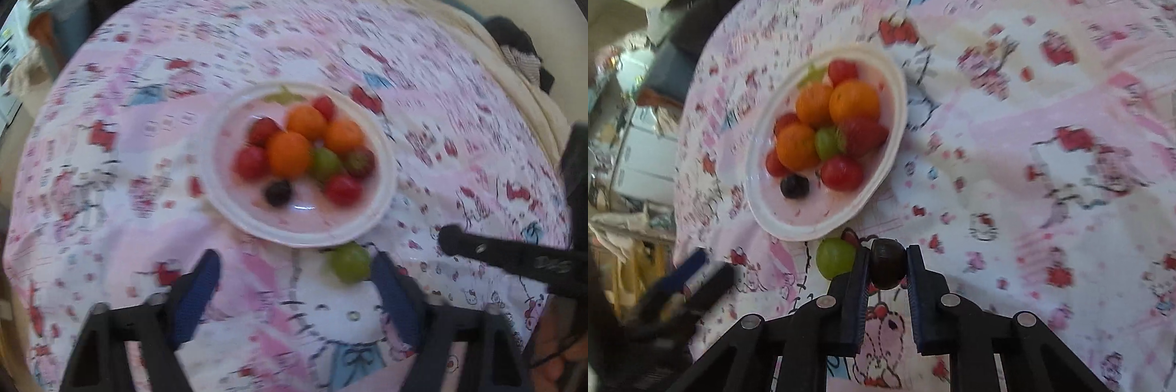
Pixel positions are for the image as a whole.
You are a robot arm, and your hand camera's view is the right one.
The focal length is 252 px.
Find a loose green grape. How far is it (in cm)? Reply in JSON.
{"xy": [835, 257], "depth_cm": 17.2}
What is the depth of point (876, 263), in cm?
10.9
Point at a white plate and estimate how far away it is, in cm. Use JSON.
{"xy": [801, 217], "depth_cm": 21.7}
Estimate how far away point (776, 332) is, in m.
0.06
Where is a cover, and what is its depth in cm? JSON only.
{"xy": [1060, 123], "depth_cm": 12.0}
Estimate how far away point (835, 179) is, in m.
0.19
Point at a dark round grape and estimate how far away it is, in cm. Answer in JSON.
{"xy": [886, 263], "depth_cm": 10.9}
